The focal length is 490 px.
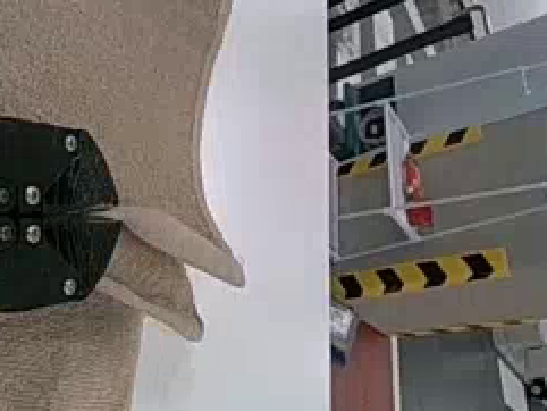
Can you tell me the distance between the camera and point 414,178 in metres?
2.029

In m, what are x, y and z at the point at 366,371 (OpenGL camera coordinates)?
(0.495, -0.881, -2.593)

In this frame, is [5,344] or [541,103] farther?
[541,103]

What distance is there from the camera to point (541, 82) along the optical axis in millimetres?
2036

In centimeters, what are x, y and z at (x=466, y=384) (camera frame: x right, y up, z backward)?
(171.8, -159.8, -431.3)

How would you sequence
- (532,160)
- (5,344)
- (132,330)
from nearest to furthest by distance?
(5,344) < (132,330) < (532,160)

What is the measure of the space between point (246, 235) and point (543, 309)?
92.64 inches

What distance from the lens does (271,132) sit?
0.444 m

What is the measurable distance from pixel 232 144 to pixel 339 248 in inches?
77.83

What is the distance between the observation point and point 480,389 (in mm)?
4718

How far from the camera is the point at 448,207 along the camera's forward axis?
6.988 ft

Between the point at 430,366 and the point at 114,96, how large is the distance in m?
3.723

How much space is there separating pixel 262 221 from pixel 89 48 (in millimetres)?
189

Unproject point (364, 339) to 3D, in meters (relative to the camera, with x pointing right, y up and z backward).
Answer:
(0.494, -0.728, -2.658)

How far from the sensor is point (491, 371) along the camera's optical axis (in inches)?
211.07

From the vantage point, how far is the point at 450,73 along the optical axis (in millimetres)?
2441

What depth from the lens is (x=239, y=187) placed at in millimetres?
382

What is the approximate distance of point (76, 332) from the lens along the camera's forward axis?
219 mm

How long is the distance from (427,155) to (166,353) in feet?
7.225

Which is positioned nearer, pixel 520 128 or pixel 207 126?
pixel 207 126

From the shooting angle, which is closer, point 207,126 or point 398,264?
point 207,126

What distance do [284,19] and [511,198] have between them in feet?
5.786

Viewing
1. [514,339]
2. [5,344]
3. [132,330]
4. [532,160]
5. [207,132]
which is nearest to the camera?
[5,344]
